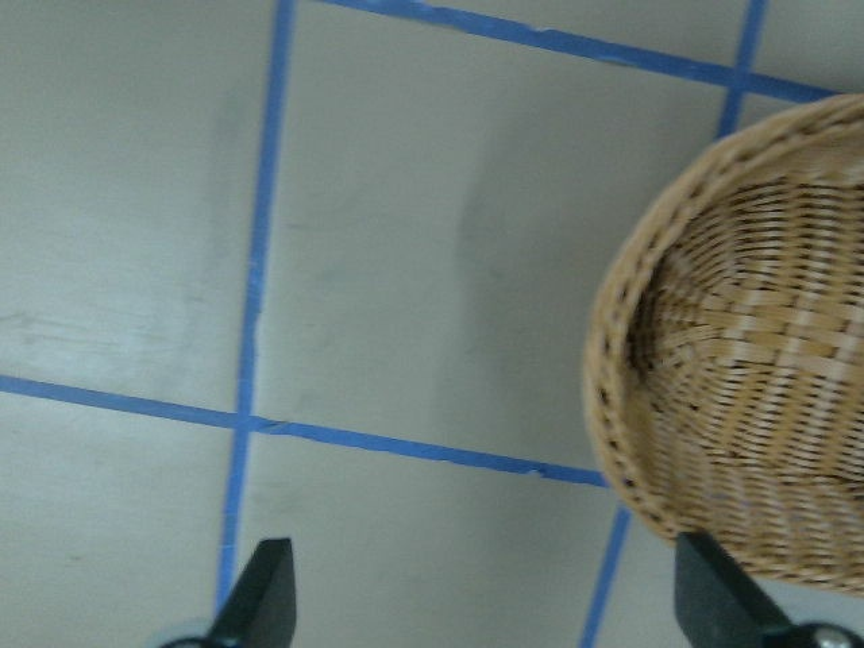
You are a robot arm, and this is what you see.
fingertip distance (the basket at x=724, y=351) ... 0.25 meters
